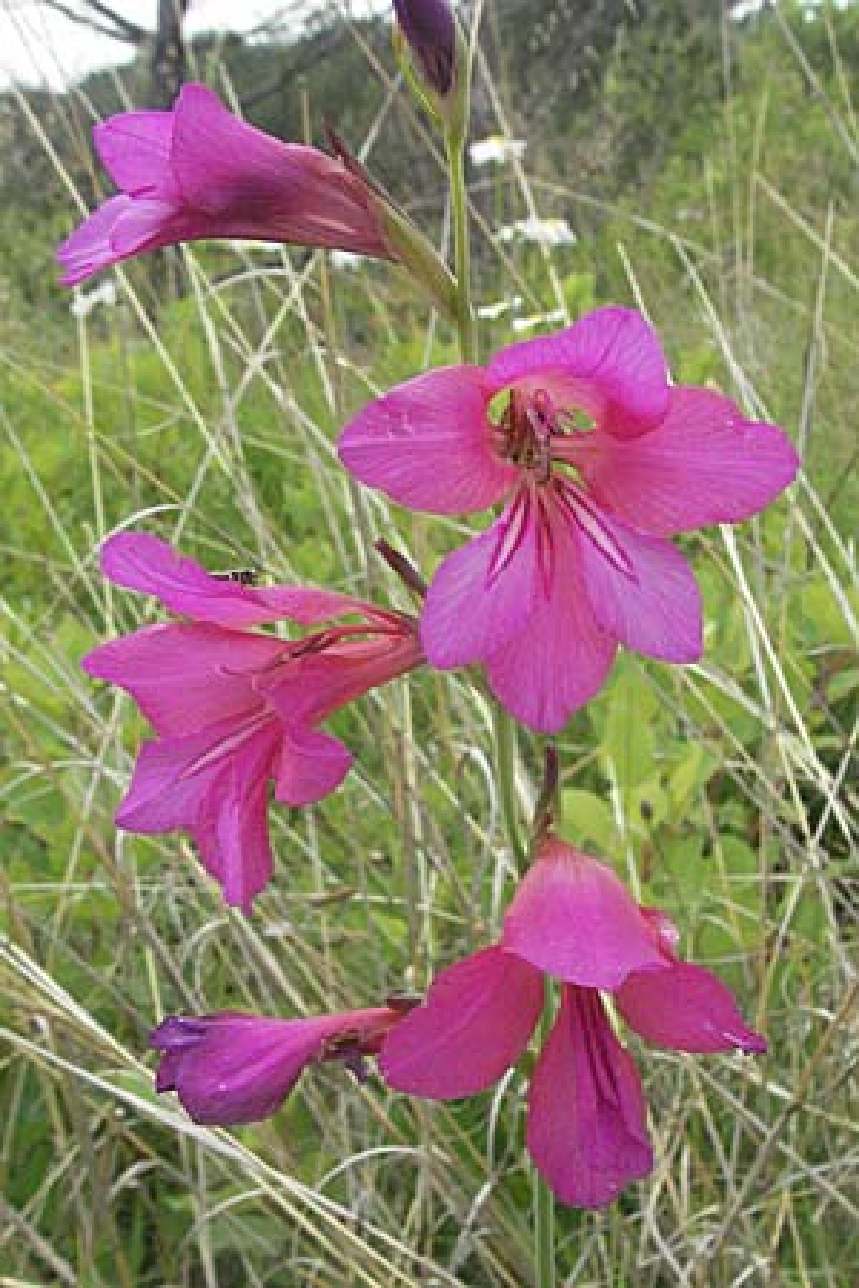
- Where along the depth axis is the veined petal at pixel x=210, y=588, counting from the camera?
- 29.4 cm
- Give the 3D distance separating the veined petal at pixel x=210, y=588 and the lower petal at pixel x=554, y=651.
- 4.2 cm
- does the spot at x=605, y=931 sit further than 20 cm away from the lens
- yes
- Where along the depth axis is the lower petal at pixel x=554, y=651, counting from the camera?
- 28.0 cm
- what is distance of the spot at x=310, y=230 to the camera
- 30.7 cm
